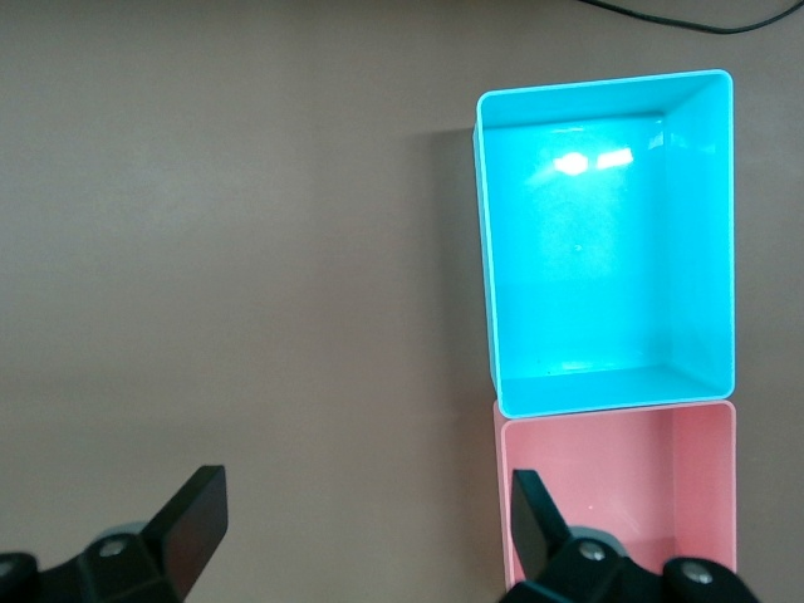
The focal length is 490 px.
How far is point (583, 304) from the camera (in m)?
0.581
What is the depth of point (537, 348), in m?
0.589
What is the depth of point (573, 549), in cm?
10.6
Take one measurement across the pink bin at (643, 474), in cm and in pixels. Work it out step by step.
Physical size ≈ 24.8 cm
Edge pixels: (500, 495), (735, 492)
Apparent size = √((735 - 500)² + (495 - 492)²) = 235 px
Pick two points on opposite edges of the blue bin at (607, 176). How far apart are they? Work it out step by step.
Physical size ≈ 32.3 cm
Edge pixels: (600, 81), (624, 406)
Apparent size = √((624 - 600)² + (406 - 81)²) = 326 px
